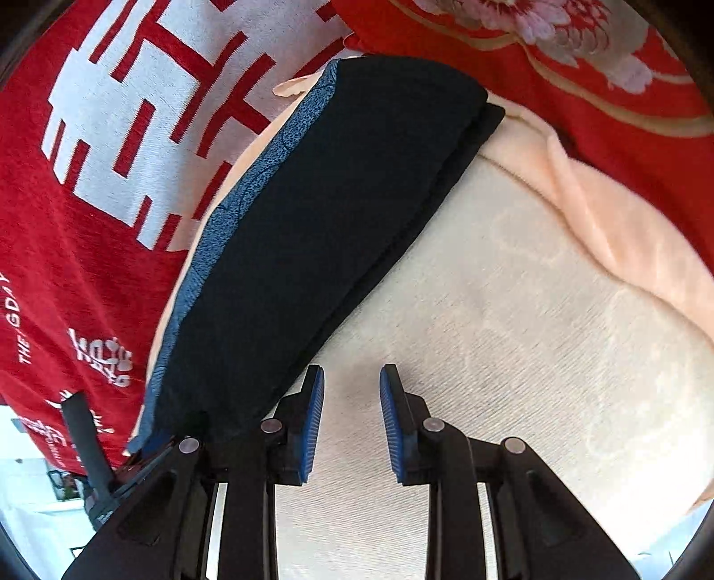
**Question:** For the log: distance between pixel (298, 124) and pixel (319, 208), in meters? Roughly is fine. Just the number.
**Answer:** 0.09

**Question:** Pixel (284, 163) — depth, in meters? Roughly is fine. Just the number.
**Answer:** 0.19

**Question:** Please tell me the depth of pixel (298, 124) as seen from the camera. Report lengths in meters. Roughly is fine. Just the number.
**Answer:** 0.19

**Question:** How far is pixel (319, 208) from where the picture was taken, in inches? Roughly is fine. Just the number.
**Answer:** 7

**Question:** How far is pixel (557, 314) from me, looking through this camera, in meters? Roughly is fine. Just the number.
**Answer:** 0.10

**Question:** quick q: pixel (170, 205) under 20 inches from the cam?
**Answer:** Yep

